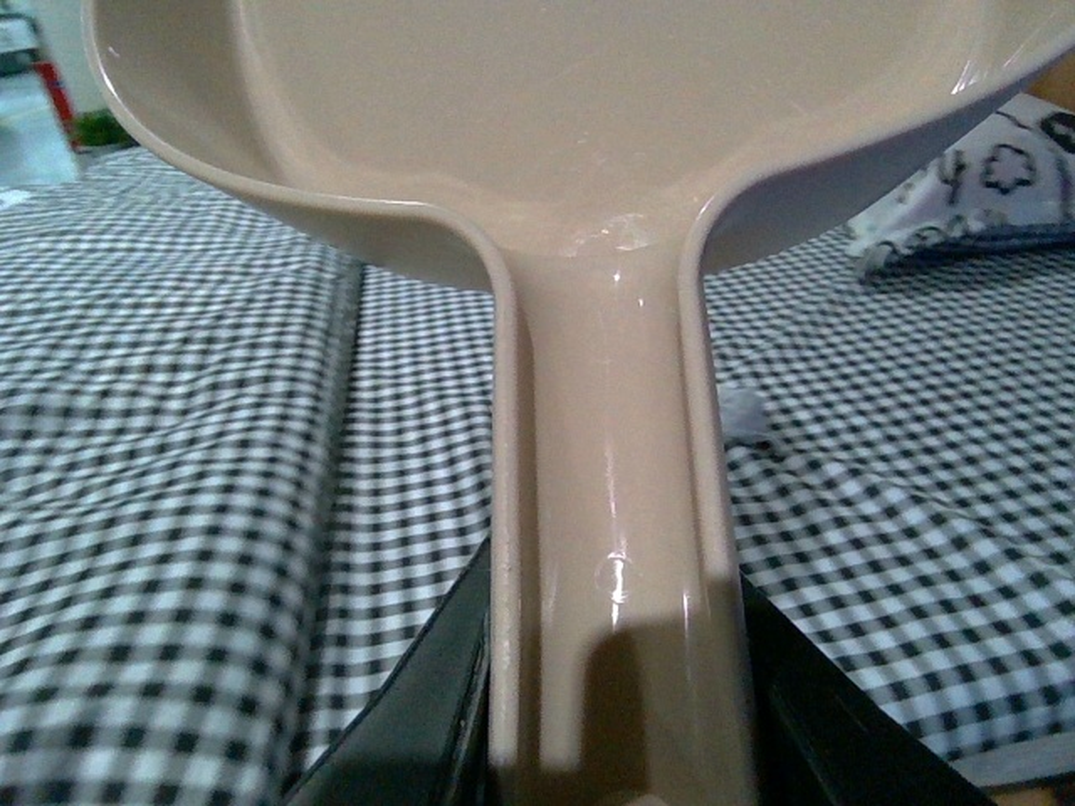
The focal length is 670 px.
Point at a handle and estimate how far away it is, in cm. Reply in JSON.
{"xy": [622, 701], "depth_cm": 7.7}
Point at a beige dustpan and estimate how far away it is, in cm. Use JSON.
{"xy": [565, 155], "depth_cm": 17.1}
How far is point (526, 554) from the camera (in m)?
0.08
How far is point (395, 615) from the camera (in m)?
0.43
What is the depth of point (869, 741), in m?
0.06
